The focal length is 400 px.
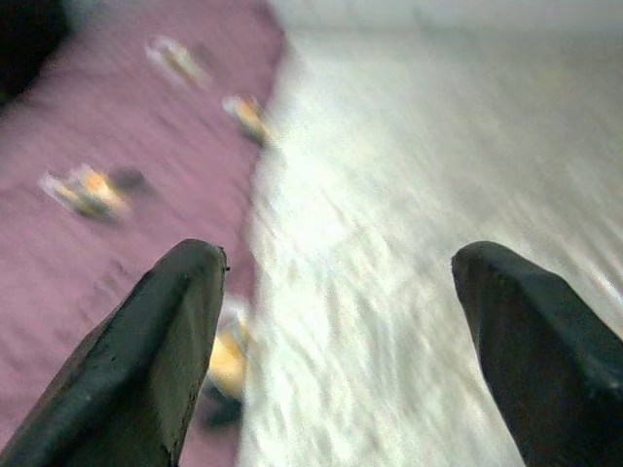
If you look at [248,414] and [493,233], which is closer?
[248,414]

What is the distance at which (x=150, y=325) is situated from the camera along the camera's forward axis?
0.206 feet

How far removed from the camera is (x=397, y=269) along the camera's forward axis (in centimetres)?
46.7

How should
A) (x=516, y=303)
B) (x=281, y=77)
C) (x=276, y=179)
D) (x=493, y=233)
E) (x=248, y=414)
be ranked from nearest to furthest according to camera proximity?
(x=516, y=303) → (x=248, y=414) → (x=493, y=233) → (x=276, y=179) → (x=281, y=77)

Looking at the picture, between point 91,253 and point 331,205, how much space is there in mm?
314

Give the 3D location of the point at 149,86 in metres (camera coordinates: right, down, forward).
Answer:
(-0.349, -0.312, 0.863)

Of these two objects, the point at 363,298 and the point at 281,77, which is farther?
the point at 281,77

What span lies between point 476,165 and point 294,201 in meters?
0.294

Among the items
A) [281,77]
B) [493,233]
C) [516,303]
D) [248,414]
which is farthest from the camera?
[281,77]

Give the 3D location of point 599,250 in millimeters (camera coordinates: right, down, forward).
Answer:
(345, 24, 476)

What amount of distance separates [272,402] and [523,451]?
11.78 inches

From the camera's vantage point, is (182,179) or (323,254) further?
(182,179)

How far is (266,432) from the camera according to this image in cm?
32.5

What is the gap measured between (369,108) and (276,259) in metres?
0.455

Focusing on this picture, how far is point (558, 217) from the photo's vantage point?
1.717 feet

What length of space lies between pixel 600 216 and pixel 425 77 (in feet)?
1.665

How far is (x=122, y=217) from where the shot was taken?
1.772 ft

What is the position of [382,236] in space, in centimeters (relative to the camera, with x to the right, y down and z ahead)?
(9.2, 0.9, 51.2)

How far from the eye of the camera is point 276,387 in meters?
0.357

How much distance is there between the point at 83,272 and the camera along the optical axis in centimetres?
46.7

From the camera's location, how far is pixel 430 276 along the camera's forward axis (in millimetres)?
457

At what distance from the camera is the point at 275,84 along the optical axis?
85.9 cm

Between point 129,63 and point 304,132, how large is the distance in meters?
0.484
